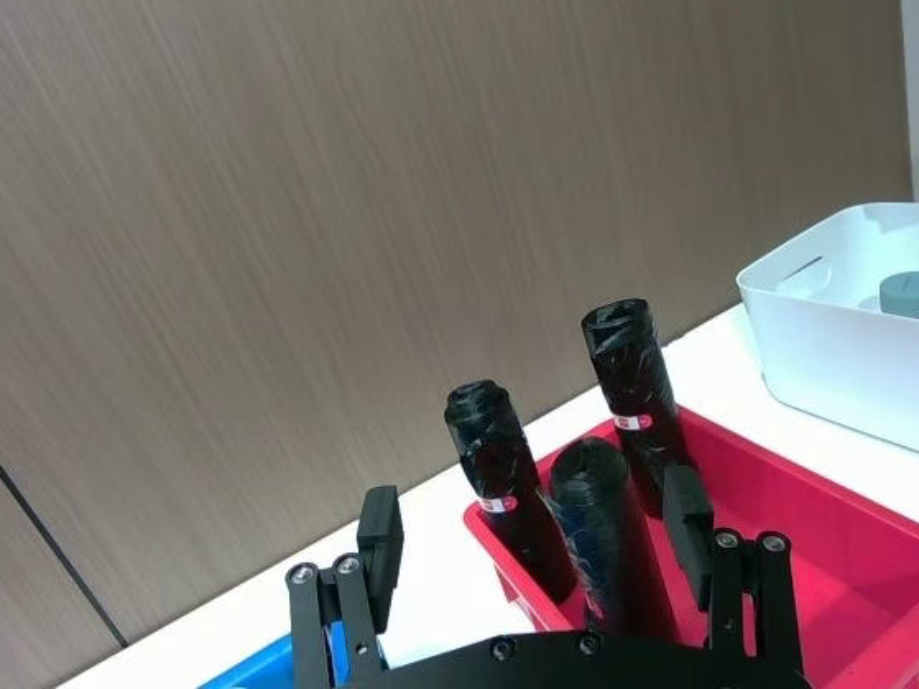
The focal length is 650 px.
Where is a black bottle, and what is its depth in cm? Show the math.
Position in the image: (497, 462)
Opposite edges: (481, 504), (538, 483)
Apparent span = √((538 − 481)² + (504 − 483)²) = 61 px
Real span ≈ 3.8 cm
Depth = focal length × real span ÷ apparent span = 650 × 3.8 ÷ 61 = 40.5 cm
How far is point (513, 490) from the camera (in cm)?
39.7
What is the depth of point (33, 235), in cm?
44.4
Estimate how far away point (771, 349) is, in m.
0.537
